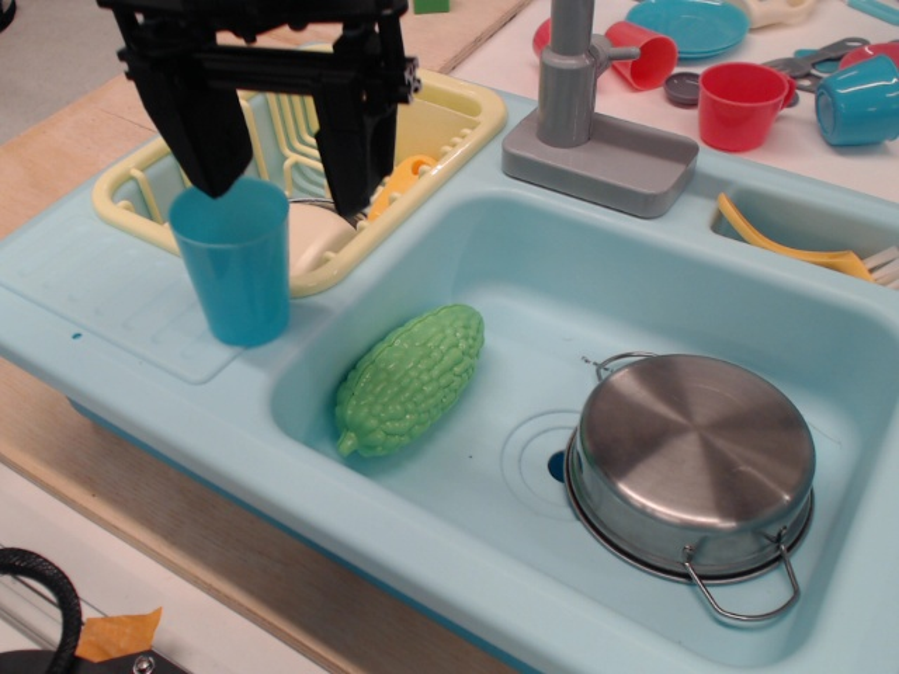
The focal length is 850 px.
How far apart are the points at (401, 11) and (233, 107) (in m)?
0.089
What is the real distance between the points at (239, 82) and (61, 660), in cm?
18.6
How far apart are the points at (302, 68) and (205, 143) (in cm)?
5.2
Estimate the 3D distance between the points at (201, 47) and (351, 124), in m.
0.061
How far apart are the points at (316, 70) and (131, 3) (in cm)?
5.9
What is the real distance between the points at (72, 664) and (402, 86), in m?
0.201
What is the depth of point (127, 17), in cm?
26.3
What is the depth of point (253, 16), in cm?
23.3
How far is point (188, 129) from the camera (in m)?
0.272
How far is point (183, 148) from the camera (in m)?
0.277
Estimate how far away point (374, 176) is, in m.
0.276
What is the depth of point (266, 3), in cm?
23.3
